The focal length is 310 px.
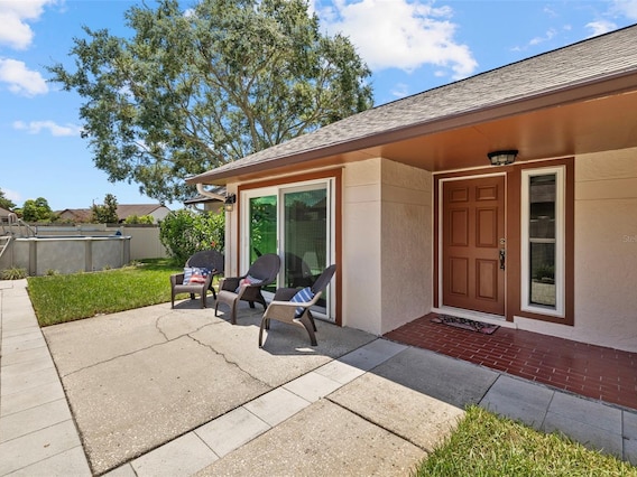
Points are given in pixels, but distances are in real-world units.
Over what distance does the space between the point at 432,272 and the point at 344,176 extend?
2570mm

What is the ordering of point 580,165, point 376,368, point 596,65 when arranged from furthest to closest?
point 580,165, point 376,368, point 596,65

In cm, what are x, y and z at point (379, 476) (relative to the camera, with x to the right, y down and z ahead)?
(39, 153, 204)

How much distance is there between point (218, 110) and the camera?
1683cm

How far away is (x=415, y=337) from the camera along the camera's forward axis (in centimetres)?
467

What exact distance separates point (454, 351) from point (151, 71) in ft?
49.3

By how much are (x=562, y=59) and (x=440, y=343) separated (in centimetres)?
401

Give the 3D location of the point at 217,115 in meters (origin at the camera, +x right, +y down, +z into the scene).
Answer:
(-5.44, -6.57, 16.55)

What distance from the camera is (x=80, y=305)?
19.6 feet

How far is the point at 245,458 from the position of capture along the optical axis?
215 cm

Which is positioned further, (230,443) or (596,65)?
(596,65)

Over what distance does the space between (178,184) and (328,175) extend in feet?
46.4

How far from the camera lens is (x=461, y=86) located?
518 cm

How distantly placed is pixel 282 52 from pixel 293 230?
11164mm

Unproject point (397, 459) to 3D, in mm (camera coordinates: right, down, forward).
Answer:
(541, 1527, 2197)

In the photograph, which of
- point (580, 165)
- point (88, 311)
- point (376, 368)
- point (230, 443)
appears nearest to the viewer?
point (230, 443)

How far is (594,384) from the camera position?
3357mm

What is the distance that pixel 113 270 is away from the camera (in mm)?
11457

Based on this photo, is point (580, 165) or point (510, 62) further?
point (510, 62)

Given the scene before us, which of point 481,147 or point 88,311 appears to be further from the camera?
point 88,311

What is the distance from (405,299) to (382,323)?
75 centimetres

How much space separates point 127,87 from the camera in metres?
14.0

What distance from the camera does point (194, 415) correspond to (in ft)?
8.59
